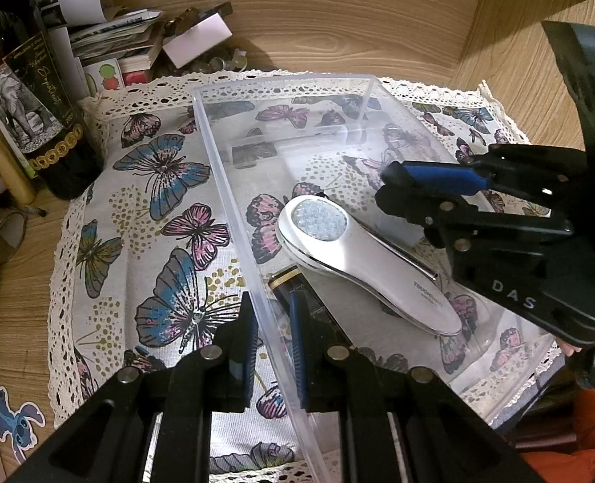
- d_depth(the point at (451,35), the point at (317,103)): 110 mm
- d_depth(the point at (491,117), the point at (322,87)): 148 mm
- d_depth(the point at (359,119), the point at (387,398)): 175 mm
- the point at (156,42) depth estimate: 197 mm
- Euclidean the point at (491,117)–the point at (359,119): 312 mm
